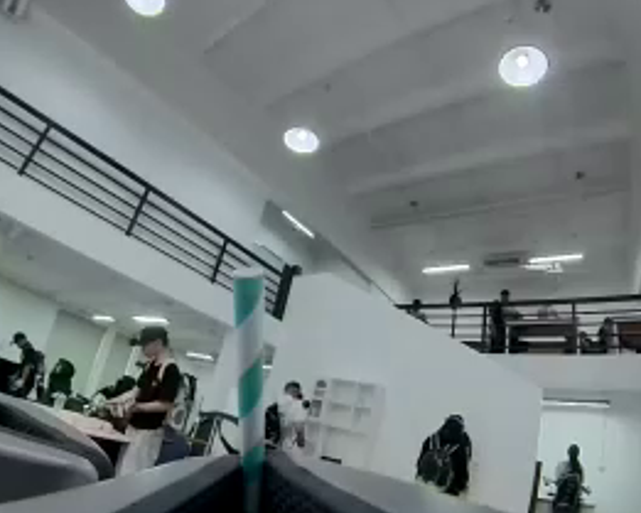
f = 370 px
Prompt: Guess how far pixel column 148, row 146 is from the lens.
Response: 460 cm

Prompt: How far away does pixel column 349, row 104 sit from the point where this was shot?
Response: 587 cm

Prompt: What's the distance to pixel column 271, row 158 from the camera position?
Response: 638 cm

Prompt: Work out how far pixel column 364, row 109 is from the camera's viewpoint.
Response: 594 cm

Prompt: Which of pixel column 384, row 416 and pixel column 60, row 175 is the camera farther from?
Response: Pixel column 384, row 416

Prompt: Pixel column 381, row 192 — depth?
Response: 774 cm

